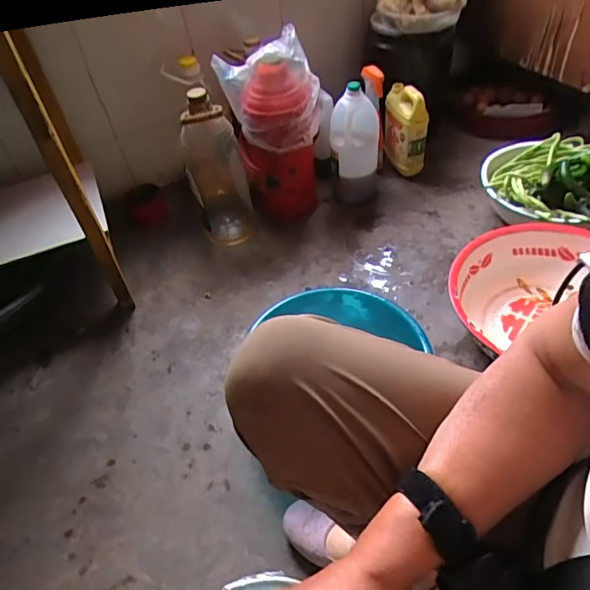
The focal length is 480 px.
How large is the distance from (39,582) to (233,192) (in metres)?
0.874

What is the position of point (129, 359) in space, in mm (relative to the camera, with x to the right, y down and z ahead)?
(-330, 128, 955)

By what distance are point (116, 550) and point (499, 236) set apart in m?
0.867

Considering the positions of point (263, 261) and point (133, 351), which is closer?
point (133, 351)

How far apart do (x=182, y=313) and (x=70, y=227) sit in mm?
272

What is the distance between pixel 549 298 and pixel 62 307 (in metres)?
0.994

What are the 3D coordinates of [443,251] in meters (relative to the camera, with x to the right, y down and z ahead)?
(0.340, -0.100, 1.094)

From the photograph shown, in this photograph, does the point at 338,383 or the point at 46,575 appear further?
the point at 46,575

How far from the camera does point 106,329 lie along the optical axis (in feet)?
3.450

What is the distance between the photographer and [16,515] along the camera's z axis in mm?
761

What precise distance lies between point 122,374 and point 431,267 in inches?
26.89

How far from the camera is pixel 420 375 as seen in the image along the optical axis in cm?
39.6

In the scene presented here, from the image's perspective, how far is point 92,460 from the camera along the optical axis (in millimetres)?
812

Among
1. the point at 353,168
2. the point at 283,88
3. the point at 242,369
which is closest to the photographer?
the point at 242,369

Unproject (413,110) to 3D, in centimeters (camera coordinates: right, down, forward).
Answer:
(29.6, -46.2, 119.8)

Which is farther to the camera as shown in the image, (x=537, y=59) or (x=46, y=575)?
(x=537, y=59)

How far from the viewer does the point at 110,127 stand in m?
1.172

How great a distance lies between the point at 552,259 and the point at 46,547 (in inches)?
40.23

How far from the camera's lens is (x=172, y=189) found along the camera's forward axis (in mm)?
1233

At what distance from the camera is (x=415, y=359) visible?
1.337 feet

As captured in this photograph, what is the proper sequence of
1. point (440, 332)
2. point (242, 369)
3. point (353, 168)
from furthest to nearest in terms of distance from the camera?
point (353, 168) > point (440, 332) > point (242, 369)

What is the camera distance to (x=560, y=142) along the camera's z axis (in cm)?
110.2

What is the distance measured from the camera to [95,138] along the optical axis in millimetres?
1203
